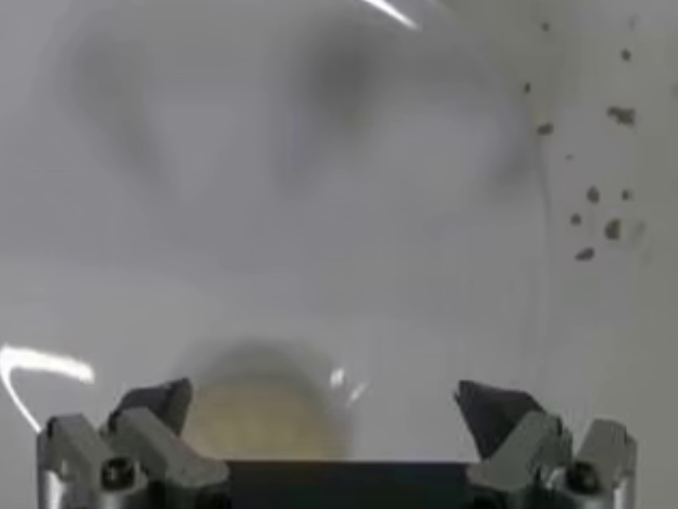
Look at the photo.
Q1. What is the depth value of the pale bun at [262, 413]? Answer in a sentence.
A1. The depth of the pale bun at [262, 413] is 31.7 centimeters.

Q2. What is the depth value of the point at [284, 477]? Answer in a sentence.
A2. The depth of the point at [284, 477] is 16.1 centimeters.

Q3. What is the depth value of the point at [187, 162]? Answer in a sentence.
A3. The depth of the point at [187, 162] is 30.8 centimeters.

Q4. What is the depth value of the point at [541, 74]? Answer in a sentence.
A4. The depth of the point at [541, 74] is 33.8 centimeters.

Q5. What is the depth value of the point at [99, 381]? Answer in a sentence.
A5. The depth of the point at [99, 381] is 30.7 centimeters.

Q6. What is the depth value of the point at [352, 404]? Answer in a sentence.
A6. The depth of the point at [352, 404] is 33.0 centimeters.

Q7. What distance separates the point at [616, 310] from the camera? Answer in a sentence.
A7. The depth of the point at [616, 310] is 35.2 centimeters.

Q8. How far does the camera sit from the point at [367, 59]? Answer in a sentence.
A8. The point at [367, 59] has a depth from the camera of 31.5 centimeters.

